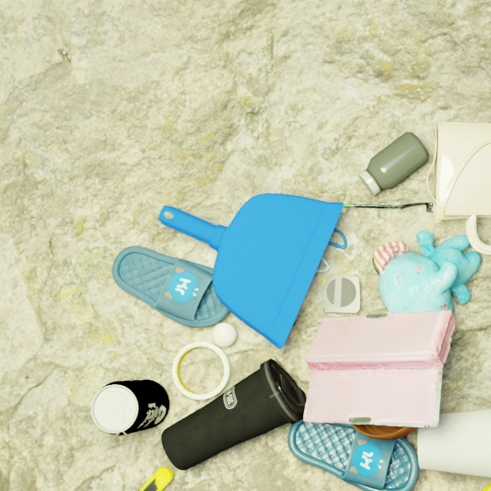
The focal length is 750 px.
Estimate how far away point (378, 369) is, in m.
1.077
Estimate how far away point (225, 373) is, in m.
1.206
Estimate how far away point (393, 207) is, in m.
1.214
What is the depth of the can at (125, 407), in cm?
115.4
